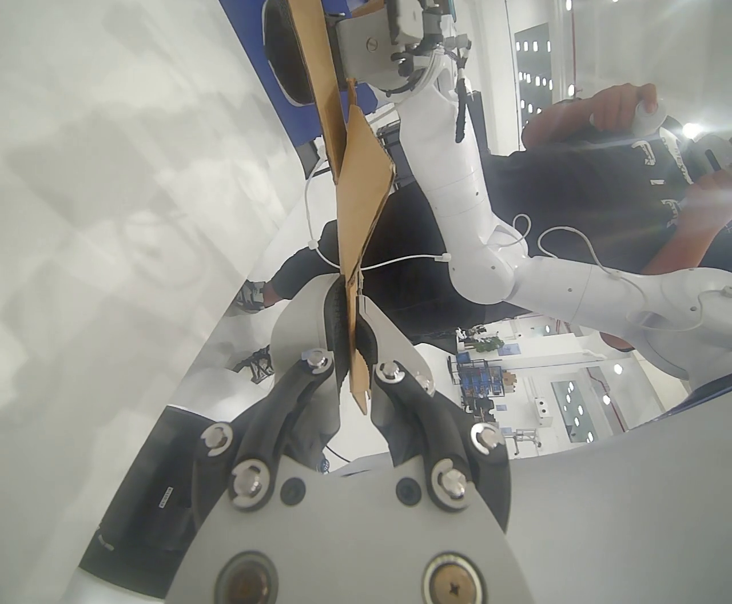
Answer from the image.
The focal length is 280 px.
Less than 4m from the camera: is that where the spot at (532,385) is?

Nope

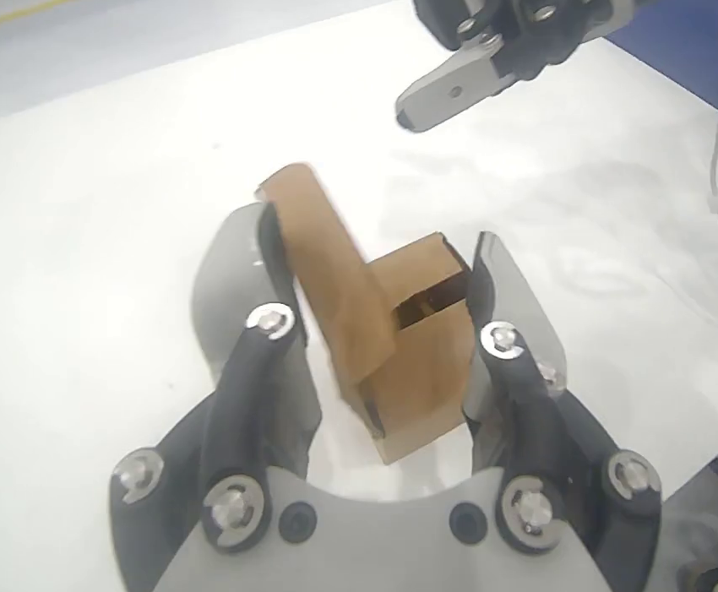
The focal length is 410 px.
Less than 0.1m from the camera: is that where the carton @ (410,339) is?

Nope

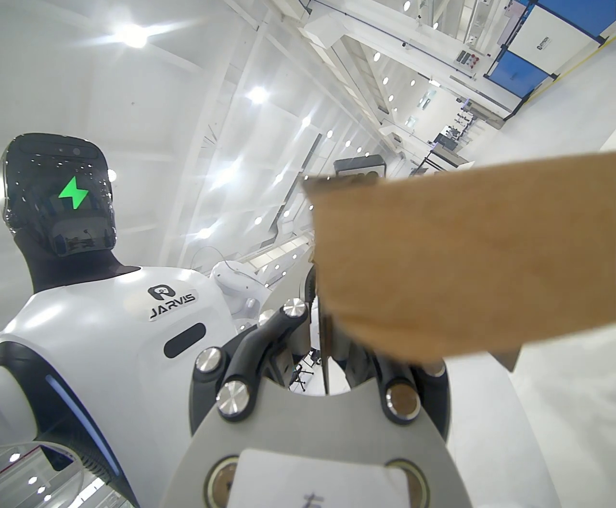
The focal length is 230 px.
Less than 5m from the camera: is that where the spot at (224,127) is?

Yep

